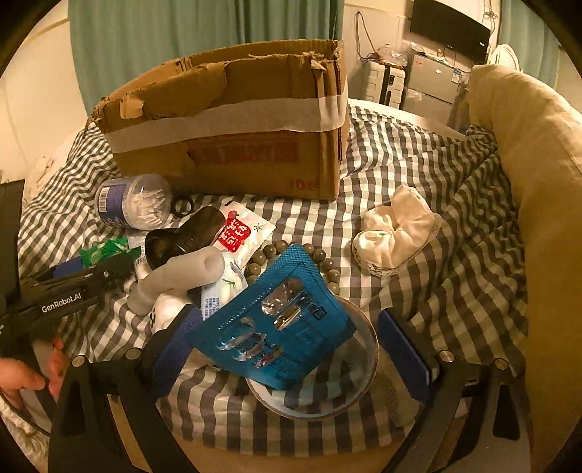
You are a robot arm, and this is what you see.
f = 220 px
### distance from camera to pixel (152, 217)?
21.1cm

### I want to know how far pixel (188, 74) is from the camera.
11.8cm

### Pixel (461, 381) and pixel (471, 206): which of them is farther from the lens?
pixel (471, 206)

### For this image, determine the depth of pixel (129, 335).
15.2cm

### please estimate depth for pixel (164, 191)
22.7cm

